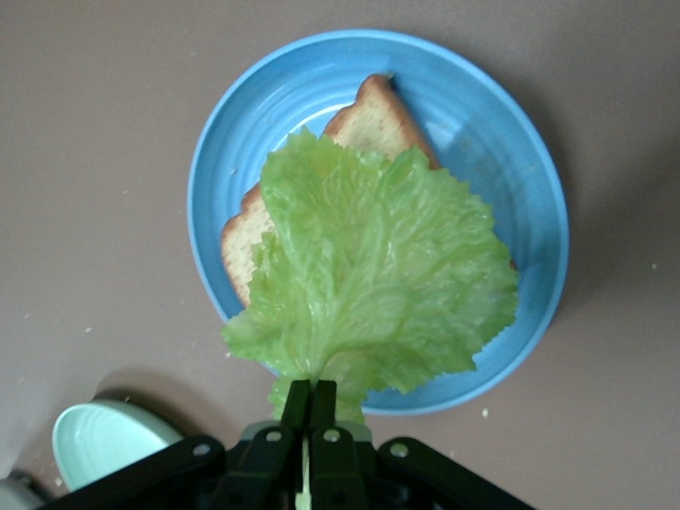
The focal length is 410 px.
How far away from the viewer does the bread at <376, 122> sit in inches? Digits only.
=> 7.3
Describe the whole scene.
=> A black gripper holds a green lettuce leaf over a slice of bread on a round blue plate. The plate sits on a plain brownish-grey surface with a few crumbs scattered about. A pale green, cup-like object is near the lower left corner.
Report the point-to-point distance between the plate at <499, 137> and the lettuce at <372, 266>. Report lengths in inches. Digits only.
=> 3.1
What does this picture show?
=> A robot-style gripper is holding a lettuce leaf above bread on a blue plate.
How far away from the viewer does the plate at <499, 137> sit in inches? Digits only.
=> 6.8
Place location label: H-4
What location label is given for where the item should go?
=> The location label is H-4.
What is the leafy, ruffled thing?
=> A lettuce leaf
